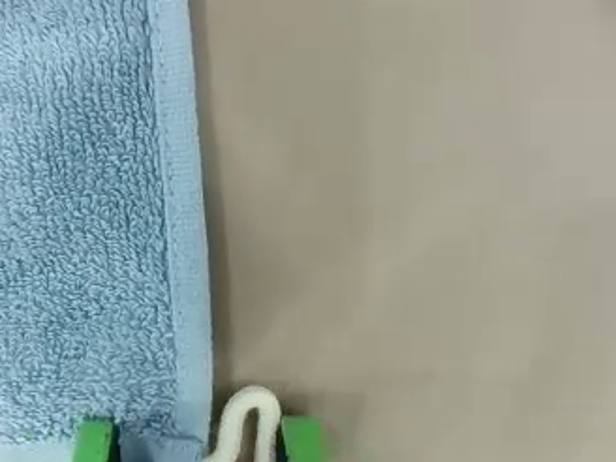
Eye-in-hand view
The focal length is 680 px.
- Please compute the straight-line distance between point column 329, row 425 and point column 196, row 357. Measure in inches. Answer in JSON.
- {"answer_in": 1.4}
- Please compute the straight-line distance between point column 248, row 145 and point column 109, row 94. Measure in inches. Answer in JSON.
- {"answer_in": 1.2}
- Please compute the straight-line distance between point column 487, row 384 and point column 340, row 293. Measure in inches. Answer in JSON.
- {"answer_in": 1.7}
